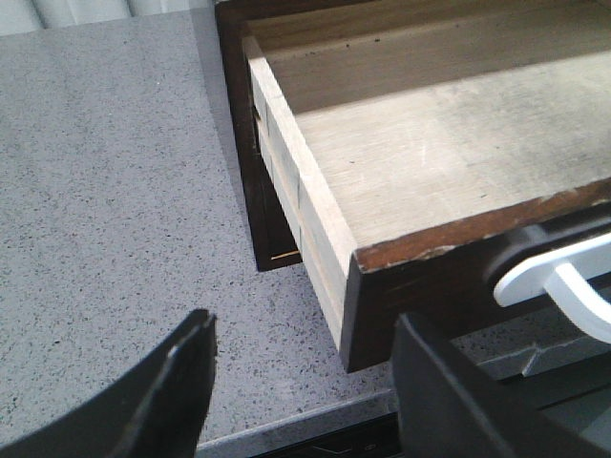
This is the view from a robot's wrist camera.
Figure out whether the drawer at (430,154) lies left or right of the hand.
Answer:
right
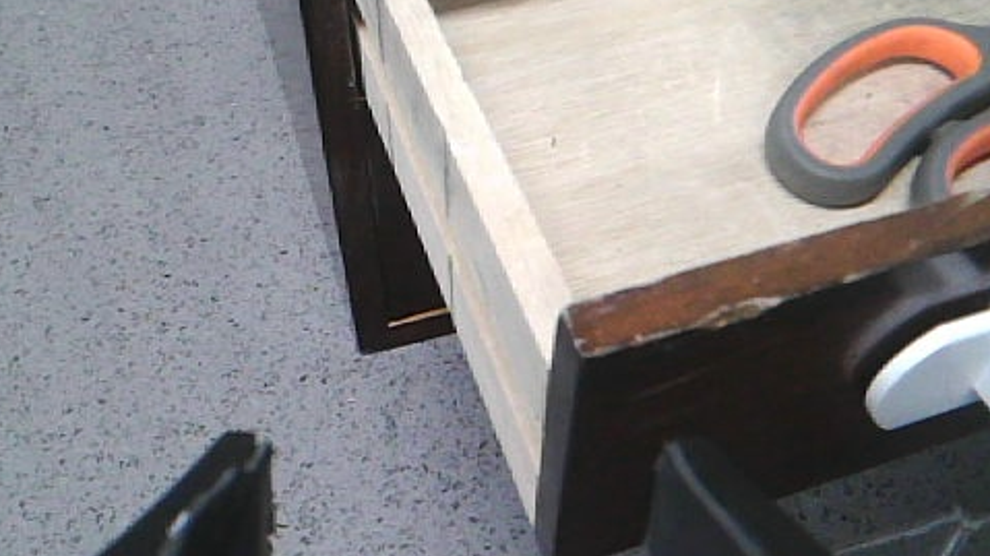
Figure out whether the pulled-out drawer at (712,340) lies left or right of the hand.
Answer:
right
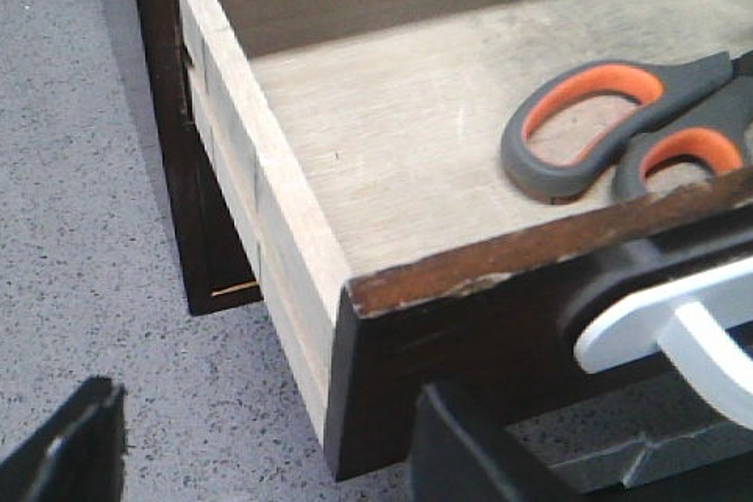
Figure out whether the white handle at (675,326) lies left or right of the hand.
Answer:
right
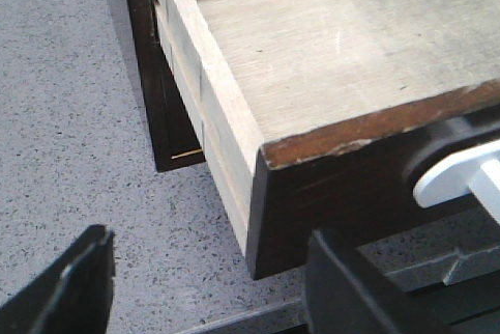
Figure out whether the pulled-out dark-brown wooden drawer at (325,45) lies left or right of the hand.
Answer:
right
